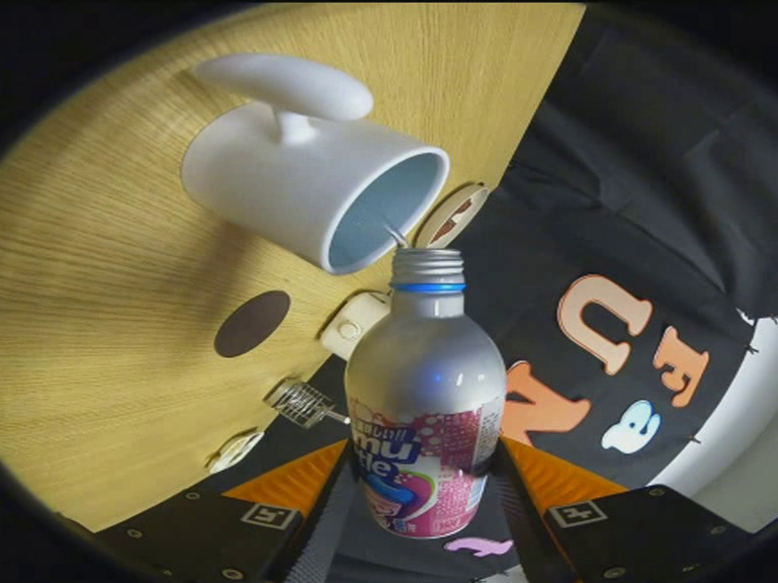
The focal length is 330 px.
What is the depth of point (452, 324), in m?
0.116
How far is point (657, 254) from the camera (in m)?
0.690
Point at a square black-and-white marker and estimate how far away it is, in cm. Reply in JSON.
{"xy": [269, 514], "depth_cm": 6.8}
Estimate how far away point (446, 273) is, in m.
0.113
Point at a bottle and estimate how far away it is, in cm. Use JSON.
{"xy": [426, 372], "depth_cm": 10.6}
